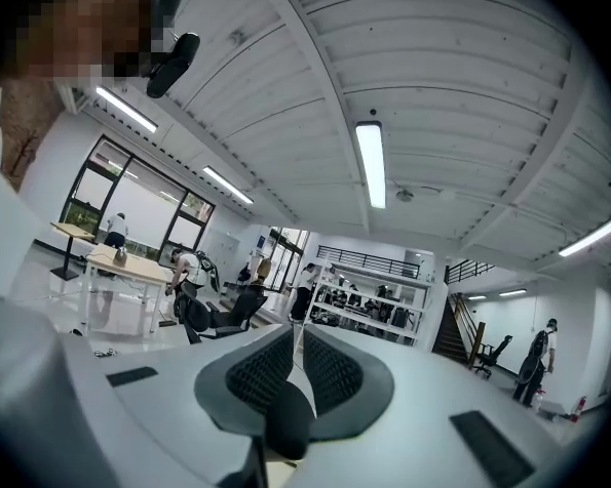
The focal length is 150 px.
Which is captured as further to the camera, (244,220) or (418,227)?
(244,220)

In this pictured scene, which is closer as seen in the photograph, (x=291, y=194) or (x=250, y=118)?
(x=250, y=118)

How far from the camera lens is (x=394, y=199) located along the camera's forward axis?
2.29 m

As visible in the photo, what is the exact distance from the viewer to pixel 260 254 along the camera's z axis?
543.6 cm

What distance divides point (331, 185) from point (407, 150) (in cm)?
129.8

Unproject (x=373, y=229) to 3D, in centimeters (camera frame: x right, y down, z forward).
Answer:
(157.8, -34.7, 348.6)

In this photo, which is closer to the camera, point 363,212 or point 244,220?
point 363,212

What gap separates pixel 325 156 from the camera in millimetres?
1934

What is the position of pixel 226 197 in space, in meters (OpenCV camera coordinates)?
(-2.419, -1.453, 4.354)

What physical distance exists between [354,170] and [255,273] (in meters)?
4.84

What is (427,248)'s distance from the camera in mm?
2796

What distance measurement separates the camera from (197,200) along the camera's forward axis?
4.00 m

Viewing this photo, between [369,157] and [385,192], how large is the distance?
0.55 meters

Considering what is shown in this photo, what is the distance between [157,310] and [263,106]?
284.4 cm

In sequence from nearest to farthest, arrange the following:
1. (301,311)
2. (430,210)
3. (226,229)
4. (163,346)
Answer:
(163,346) < (430,210) < (301,311) < (226,229)

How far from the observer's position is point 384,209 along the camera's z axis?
2651 mm

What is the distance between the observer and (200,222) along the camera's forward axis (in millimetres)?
4247

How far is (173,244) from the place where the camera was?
3615mm

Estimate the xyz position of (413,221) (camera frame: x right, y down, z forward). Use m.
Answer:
(2.054, -0.422, 2.655)

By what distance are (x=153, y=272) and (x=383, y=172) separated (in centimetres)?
298.7

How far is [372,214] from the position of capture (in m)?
2.97

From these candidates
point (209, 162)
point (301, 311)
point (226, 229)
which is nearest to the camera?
point (209, 162)

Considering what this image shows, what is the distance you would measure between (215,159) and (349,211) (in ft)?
9.56
